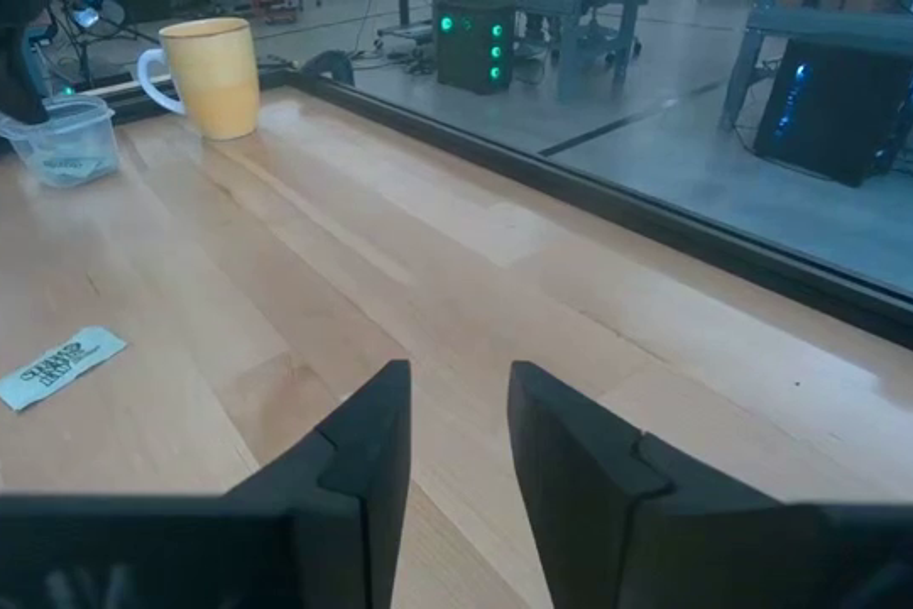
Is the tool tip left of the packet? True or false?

False.

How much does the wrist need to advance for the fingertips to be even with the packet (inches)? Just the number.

6.8

